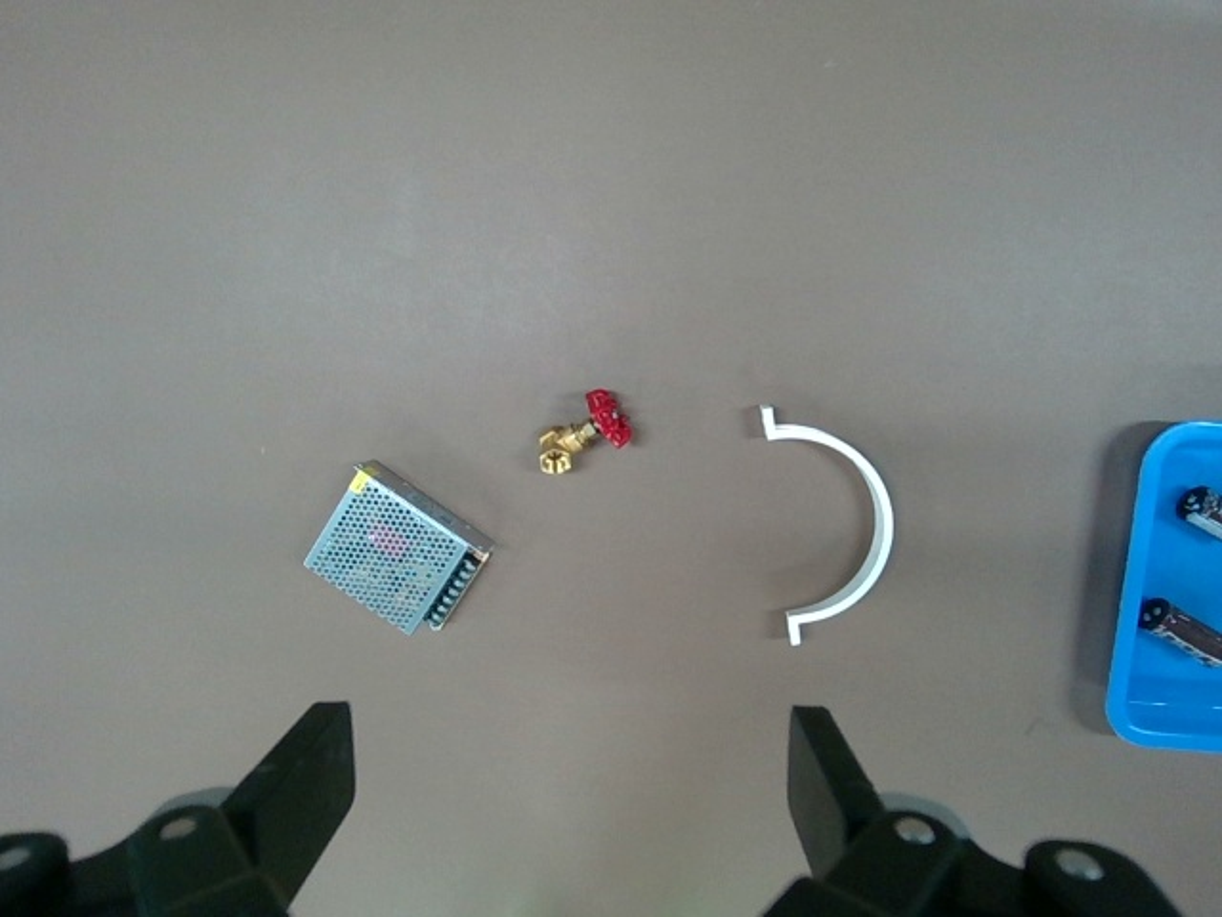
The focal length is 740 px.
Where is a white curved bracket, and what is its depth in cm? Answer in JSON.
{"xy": [863, 581], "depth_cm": 59.8}
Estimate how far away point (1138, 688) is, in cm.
61.2
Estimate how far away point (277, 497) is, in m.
0.65
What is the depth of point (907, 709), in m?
0.64
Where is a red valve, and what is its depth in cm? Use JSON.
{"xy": [613, 425], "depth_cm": 57.4}
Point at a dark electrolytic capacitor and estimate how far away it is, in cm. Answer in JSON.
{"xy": [1159, 616], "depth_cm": 58.3}
